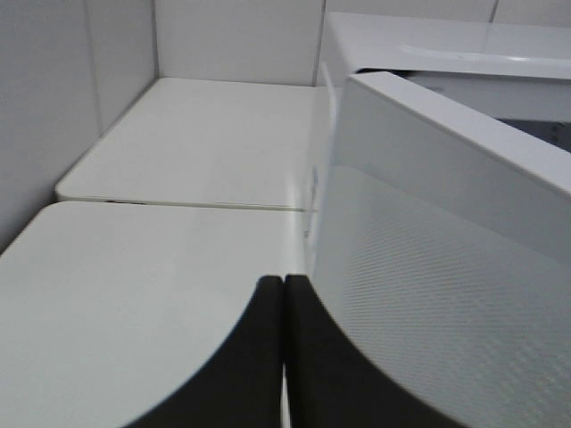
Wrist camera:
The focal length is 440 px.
Need to know if point 337,167 is further from the camera than point 231,92.
[A] No
[B] Yes
Answer: A
Does the gap between the lens and point 84,28 exceed 30 centimetres?
[A] No
[B] Yes
Answer: B
From the camera, how far is point 175,318?
[A] 23.1 centimetres
[B] 66.9 centimetres
[C] 39.3 centimetres
[D] 13.5 centimetres
Answer: C
Report the depth value at point 153,399.
[A] 62.9 centimetres
[B] 32.7 centimetres
Answer: B
How distant is point 84,28 from point 175,318?
[A] 75.4 centimetres
[B] 46.9 centimetres
Answer: B
